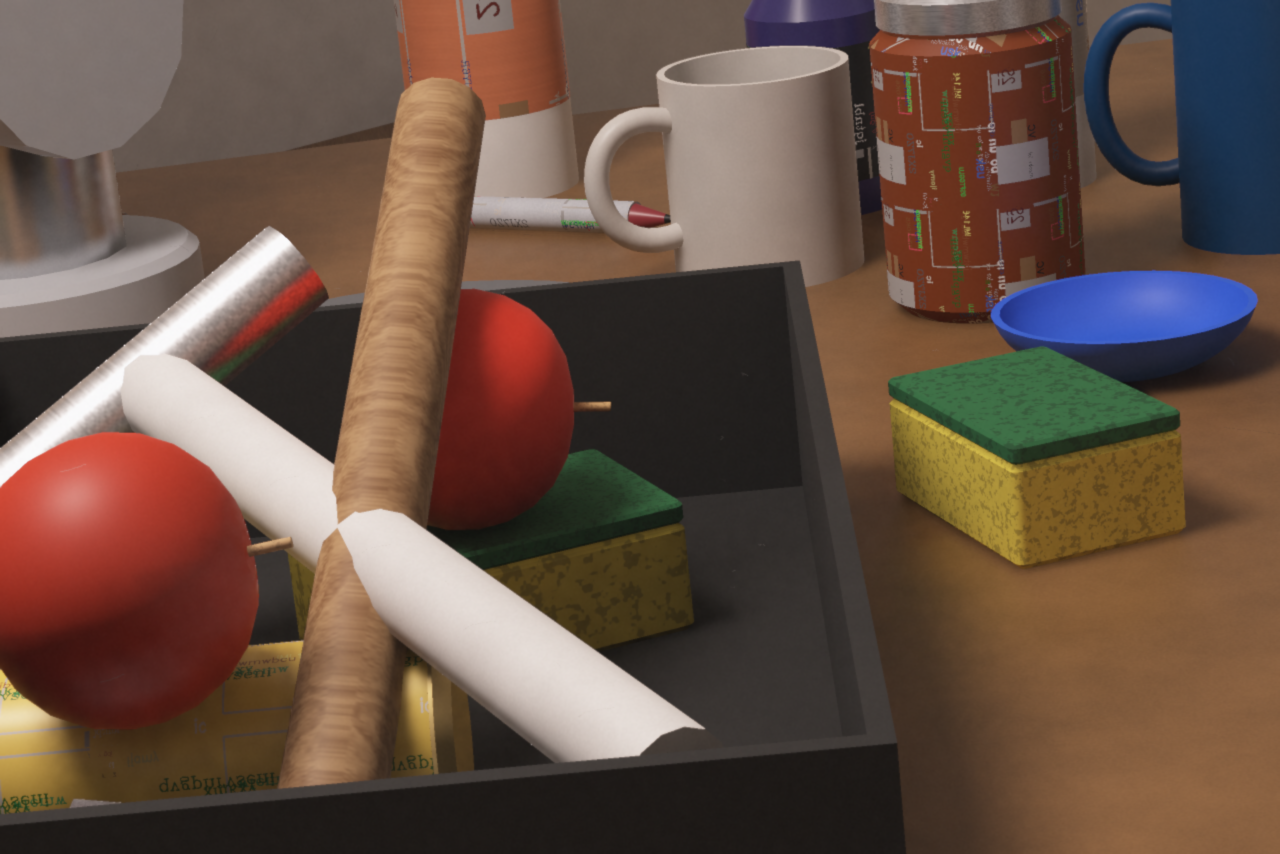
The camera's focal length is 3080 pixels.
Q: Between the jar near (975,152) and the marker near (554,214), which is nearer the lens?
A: the jar
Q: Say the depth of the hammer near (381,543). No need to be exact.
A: around 72 cm
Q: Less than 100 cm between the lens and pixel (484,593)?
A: yes
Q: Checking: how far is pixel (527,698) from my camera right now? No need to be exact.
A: around 66 cm
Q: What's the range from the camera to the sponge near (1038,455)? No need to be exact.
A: around 88 cm
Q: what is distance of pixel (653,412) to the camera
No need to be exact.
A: around 97 cm
